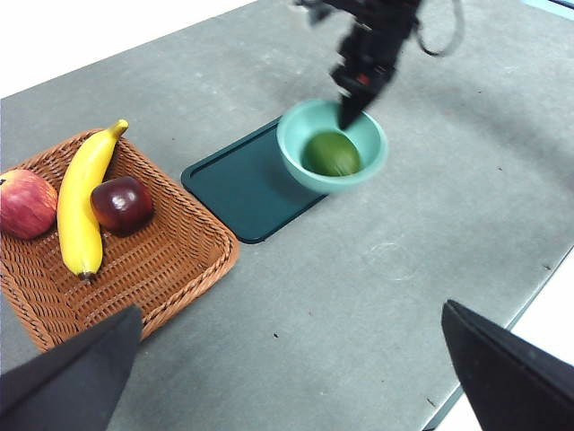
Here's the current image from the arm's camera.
Q: Range to the spot at pixel (x=511, y=139)? Round it.
A: Looks like 59 cm.
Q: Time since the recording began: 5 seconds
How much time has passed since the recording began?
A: 5 seconds
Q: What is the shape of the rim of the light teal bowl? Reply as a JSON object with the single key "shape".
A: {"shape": "round"}
Q: Please identify which of the spot at pixel (x=418, y=344) and the dark tray near (x=247, y=184) is nearest the camera.
A: It's the spot at pixel (x=418, y=344).
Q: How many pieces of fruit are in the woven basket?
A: Three pieces
Q: What's the range from the camera to the spot at pixel (x=63, y=81)? Round it.
A: 69 cm or so.
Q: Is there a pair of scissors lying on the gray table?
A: No, there isn't.
